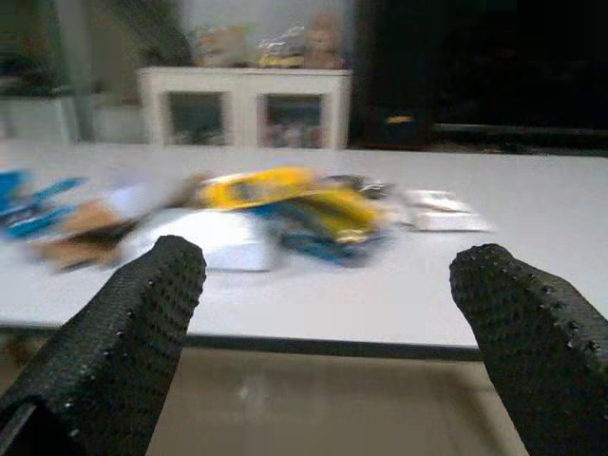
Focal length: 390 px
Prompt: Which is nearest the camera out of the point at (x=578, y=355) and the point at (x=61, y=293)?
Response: The point at (x=578, y=355).

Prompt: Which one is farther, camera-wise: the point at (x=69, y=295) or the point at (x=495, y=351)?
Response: The point at (x=69, y=295).

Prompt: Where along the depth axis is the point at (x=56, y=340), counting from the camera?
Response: Roughly 61 mm.

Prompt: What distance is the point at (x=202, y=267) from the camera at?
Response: Roughly 103 mm.

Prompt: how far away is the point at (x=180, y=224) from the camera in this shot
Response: Roughly 420 mm.

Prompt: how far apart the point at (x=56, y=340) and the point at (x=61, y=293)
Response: Roughly 342 mm.

